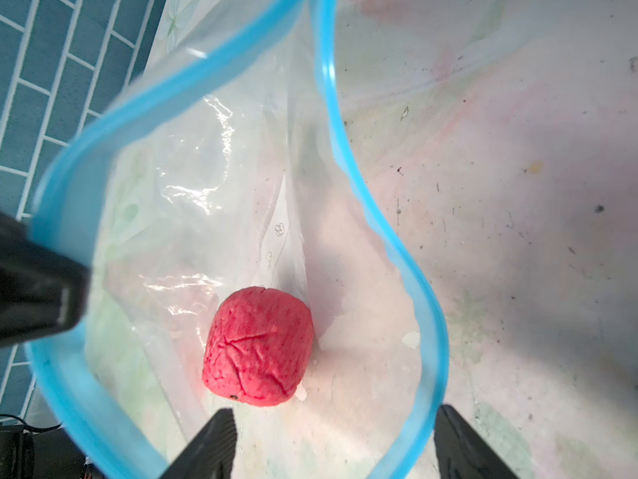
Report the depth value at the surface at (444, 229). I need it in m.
0.168
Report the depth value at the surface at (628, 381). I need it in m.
0.112
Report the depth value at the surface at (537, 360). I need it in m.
0.131
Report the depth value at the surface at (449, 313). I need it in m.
0.158
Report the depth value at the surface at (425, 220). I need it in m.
0.175
